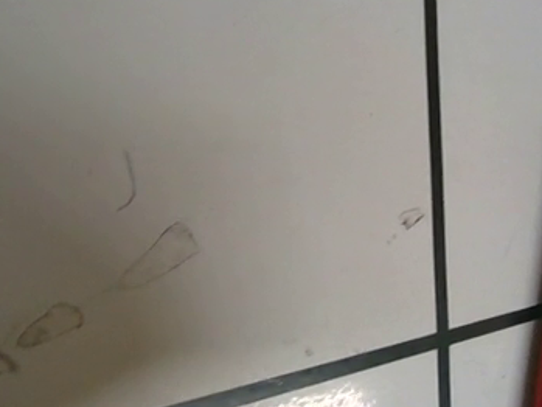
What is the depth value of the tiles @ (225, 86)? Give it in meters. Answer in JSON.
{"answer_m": 0.115}
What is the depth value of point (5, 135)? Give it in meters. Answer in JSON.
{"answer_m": 0.100}
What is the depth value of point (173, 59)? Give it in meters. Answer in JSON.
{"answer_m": 0.111}
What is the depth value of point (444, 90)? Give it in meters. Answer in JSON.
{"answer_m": 0.138}
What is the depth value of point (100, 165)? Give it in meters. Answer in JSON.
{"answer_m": 0.106}
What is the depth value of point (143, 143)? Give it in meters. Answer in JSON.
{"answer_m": 0.109}
